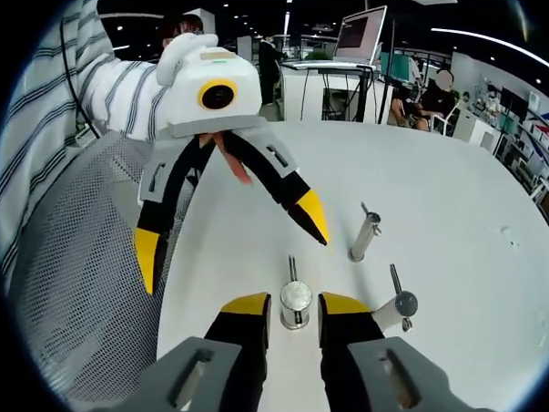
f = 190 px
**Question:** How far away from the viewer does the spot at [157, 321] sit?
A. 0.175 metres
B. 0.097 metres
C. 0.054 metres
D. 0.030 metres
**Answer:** A. 0.175 metres

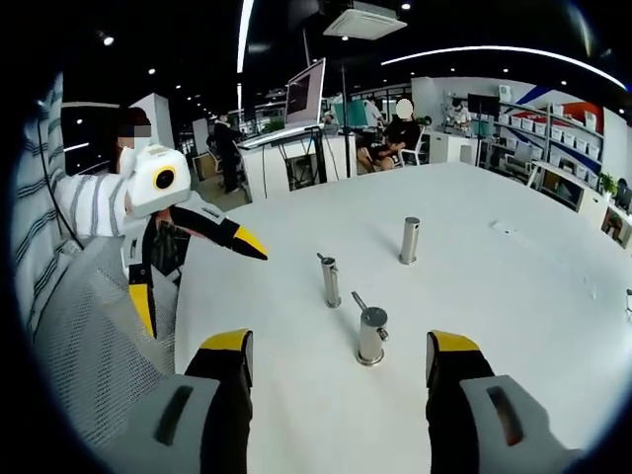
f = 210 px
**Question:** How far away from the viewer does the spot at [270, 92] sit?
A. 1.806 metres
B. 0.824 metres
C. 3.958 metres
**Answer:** C. 3.958 metres

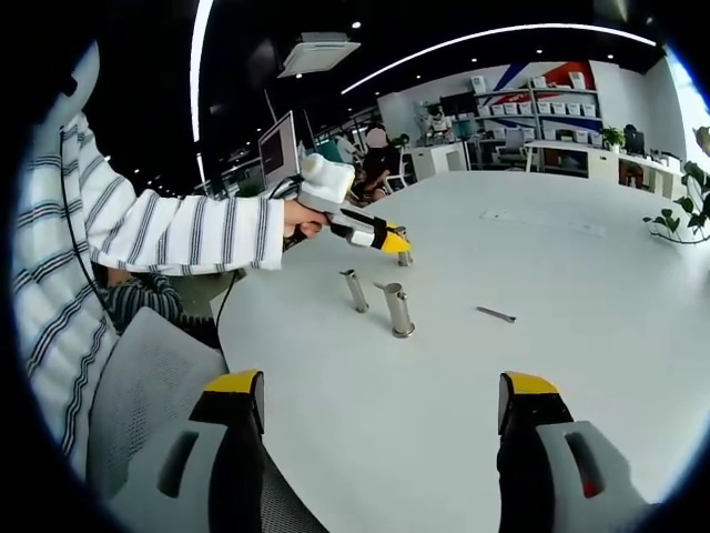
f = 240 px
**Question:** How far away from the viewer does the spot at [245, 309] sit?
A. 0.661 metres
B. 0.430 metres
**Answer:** B. 0.430 metres

